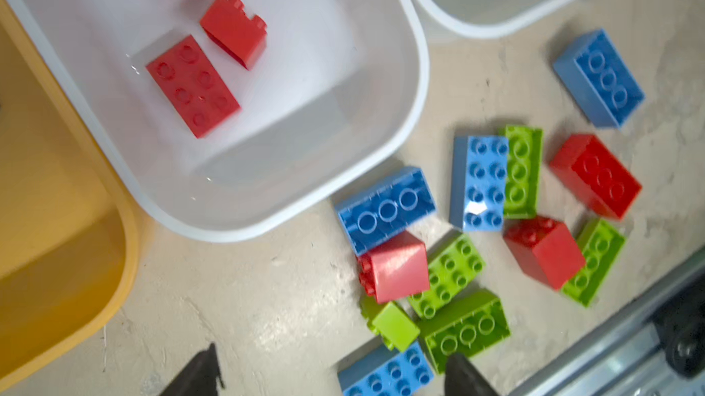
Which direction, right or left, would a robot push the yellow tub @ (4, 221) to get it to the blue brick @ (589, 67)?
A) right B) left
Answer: A) right
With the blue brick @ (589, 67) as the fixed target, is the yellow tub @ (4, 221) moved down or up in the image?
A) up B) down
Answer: A) up
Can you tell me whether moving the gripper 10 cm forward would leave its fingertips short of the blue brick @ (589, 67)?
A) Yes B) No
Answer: A) Yes
